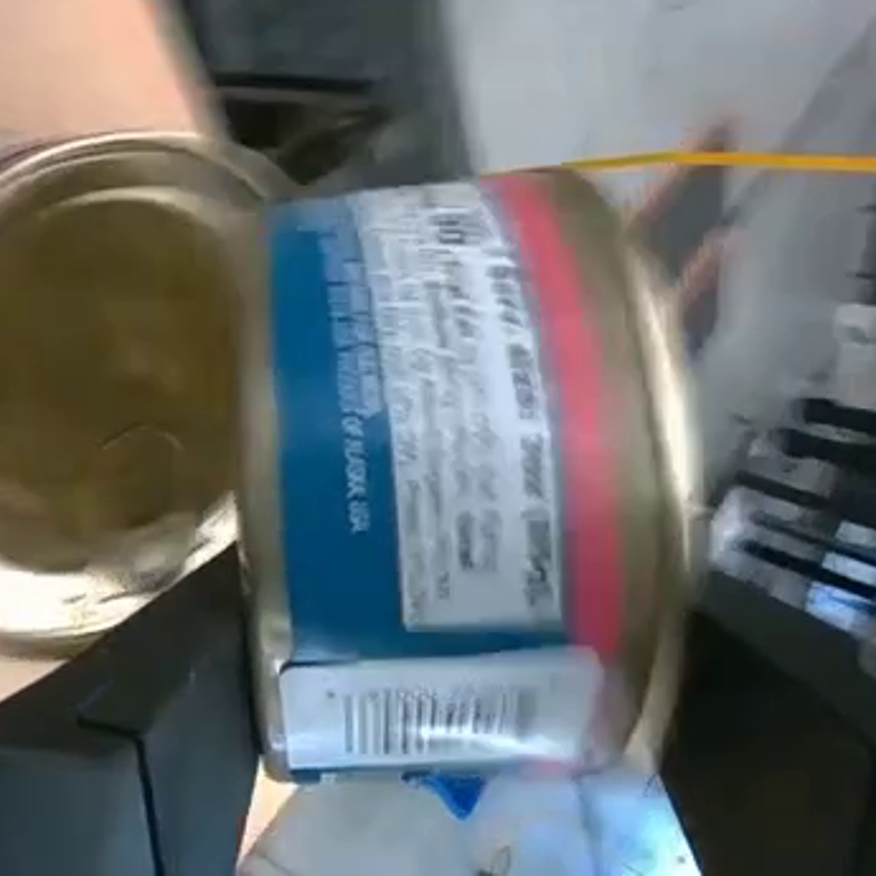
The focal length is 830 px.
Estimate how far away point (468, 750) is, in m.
0.09
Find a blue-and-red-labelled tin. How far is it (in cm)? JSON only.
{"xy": [468, 478], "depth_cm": 7.7}
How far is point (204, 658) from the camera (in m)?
0.07
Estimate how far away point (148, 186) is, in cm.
12.2
